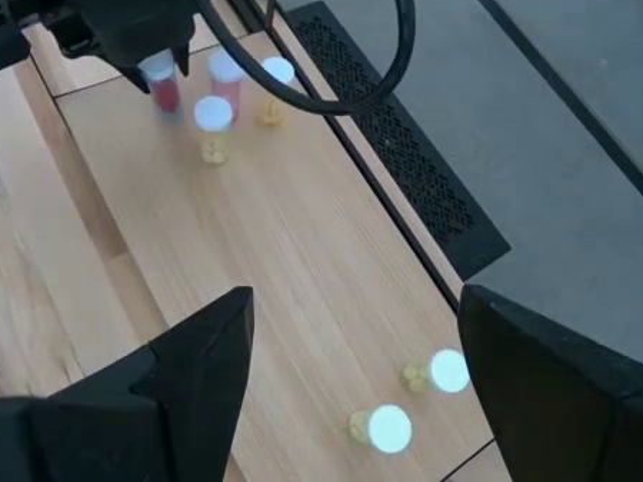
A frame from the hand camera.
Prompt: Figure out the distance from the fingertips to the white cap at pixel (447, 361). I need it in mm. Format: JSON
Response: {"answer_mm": 226}

